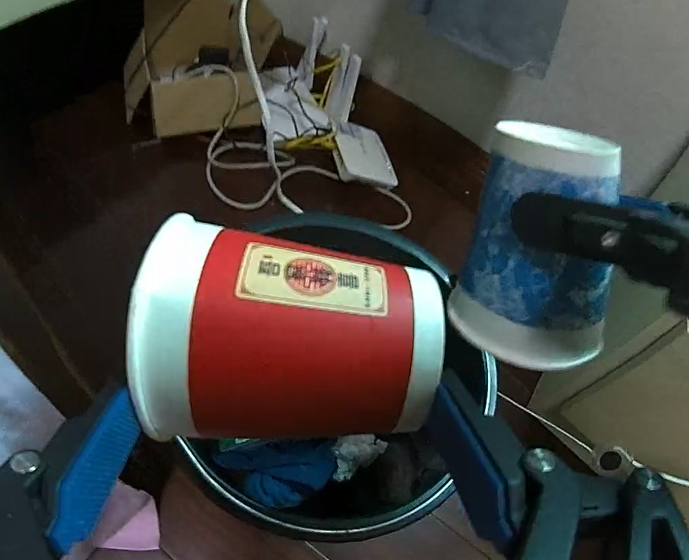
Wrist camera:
Relative to the camera, the surface at (480, 279) is deeper than the surface at (477, 434) by 7.1 cm.
The camera is separated from the surface at (486, 517) by 7.2 cm.
The surface at (6, 162) appears at a camera distance of 56.5 cm.
The distance of the surface at (477, 434) from the surface at (127, 397) is about 8.8 cm.
The surface at (127, 397) has a depth from the camera of 9.8 cm.
